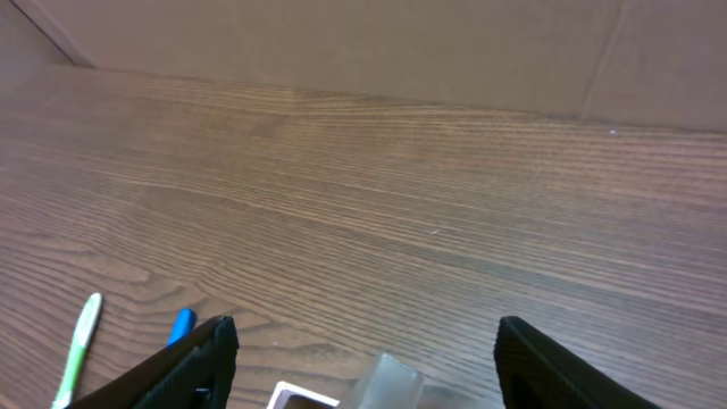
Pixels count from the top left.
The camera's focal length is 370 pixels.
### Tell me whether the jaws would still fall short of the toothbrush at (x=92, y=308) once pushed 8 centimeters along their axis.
Yes

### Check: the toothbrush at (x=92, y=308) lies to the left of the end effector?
Yes

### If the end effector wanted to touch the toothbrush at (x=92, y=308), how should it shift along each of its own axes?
22.8 centimeters to the left, 13.8 centimeters down, 17.0 centimeters forward

